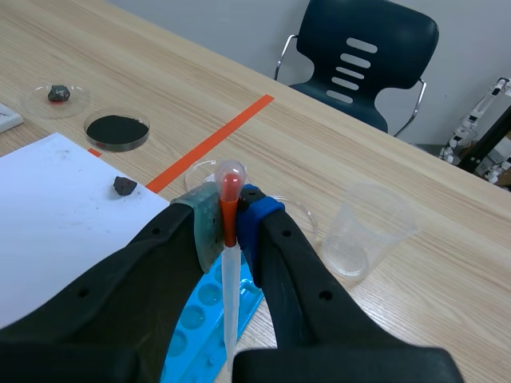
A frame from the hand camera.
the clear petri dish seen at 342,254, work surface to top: 5.8 cm.
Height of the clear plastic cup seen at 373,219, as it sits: 9.3 cm.
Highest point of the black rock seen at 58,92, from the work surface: 2.1 cm.
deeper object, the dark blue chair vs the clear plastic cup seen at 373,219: The dark blue chair.
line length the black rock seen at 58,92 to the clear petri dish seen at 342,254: 46.7 cm.
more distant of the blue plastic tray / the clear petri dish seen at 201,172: The clear petri dish.
